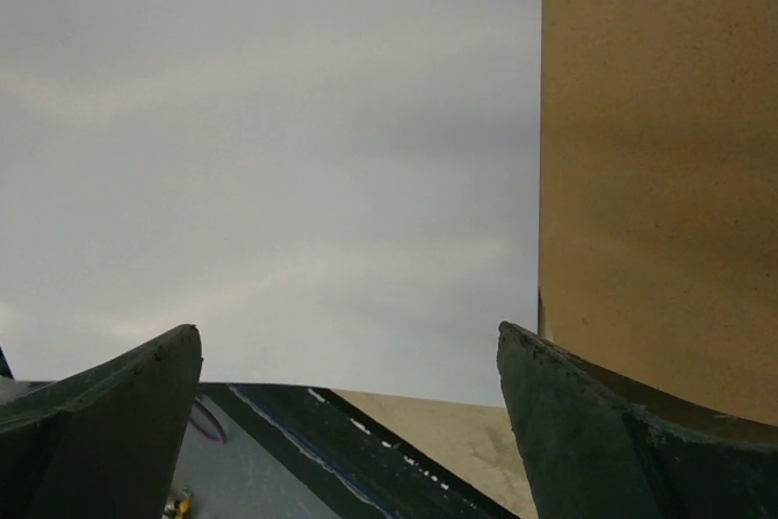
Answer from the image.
Input: hand lined up w/ the white sheet near (246,165) to within 3 cm?
[A] No
[B] Yes
Output: [A] No
Input: What forward advance puts the fingertips level with the white sheet near (246,165)?
[A] 2.6 cm
[B] 5.2 cm
[C] 10.7 cm
Output: [C] 10.7 cm
